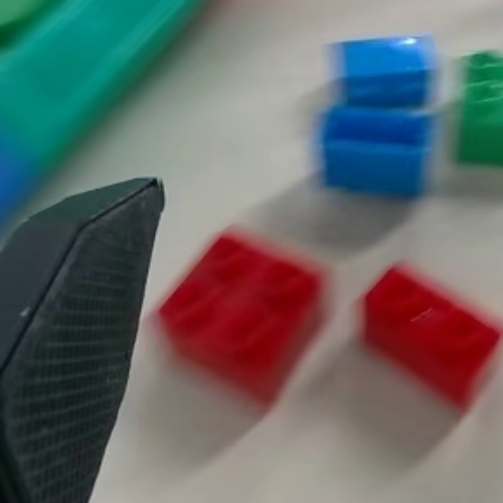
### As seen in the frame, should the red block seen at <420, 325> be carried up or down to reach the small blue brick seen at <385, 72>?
up

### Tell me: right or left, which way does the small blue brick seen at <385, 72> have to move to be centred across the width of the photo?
left

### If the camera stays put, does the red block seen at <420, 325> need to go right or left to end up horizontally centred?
left

